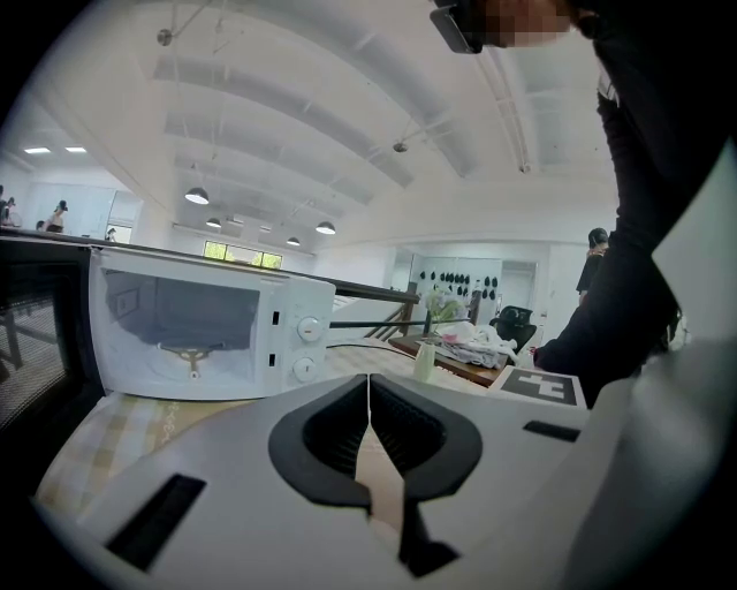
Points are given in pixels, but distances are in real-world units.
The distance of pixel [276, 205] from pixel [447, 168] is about 4.73 m.
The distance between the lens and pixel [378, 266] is 4.57 m.
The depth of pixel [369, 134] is 2.44 m.
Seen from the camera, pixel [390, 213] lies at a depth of 4.04 m.
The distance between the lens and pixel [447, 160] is 2.44 m.
